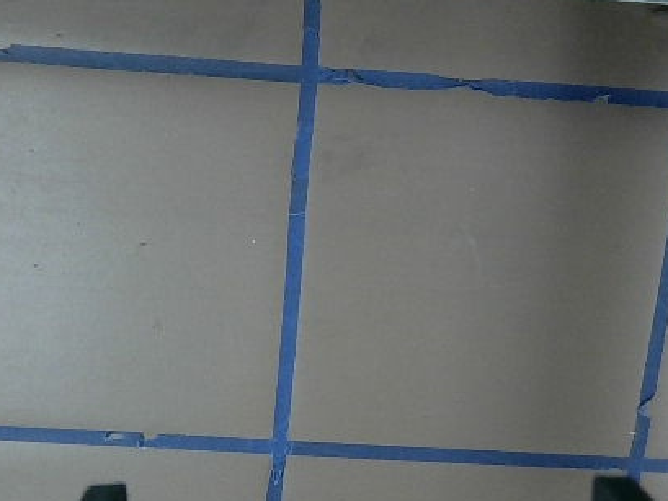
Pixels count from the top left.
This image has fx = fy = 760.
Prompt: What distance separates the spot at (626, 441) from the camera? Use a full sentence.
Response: The distance from the camera to the spot at (626, 441) is 52cm.

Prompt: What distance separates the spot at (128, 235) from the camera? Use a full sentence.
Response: The distance from the camera to the spot at (128, 235) is 46cm.

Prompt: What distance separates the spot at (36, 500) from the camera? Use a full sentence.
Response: The distance from the camera to the spot at (36, 500) is 50cm.

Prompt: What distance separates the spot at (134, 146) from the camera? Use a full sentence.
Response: The distance from the camera to the spot at (134, 146) is 45cm.

